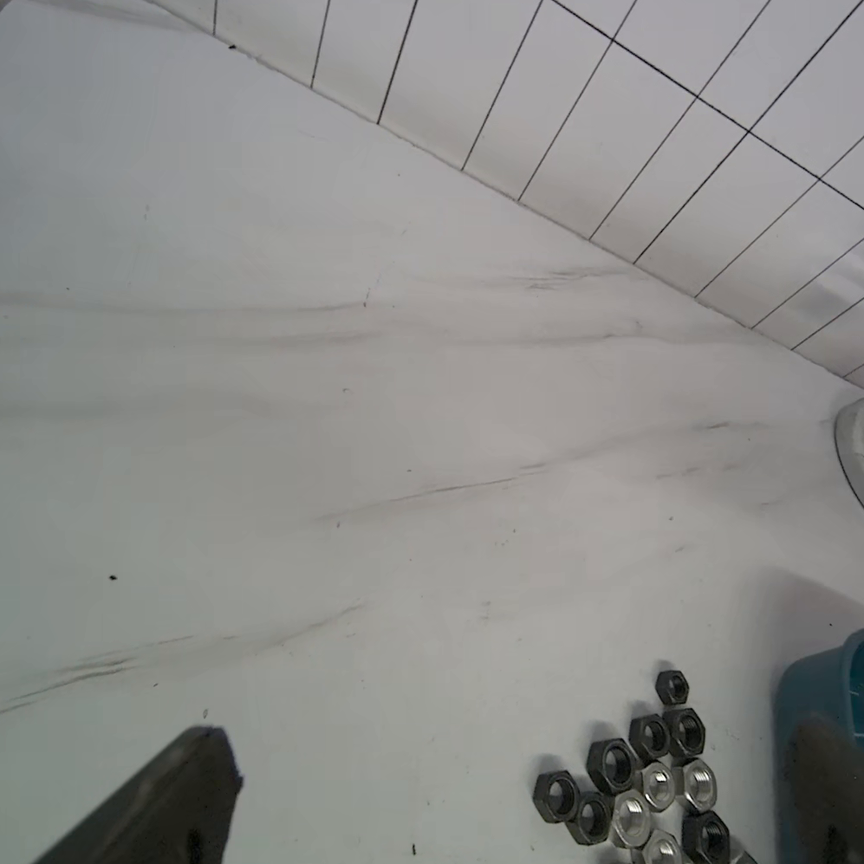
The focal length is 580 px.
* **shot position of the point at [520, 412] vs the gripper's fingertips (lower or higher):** higher
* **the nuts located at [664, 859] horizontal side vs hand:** right
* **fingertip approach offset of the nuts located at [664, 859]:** 4.6 inches
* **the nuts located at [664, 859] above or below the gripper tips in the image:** below
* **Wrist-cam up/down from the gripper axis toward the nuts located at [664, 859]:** down
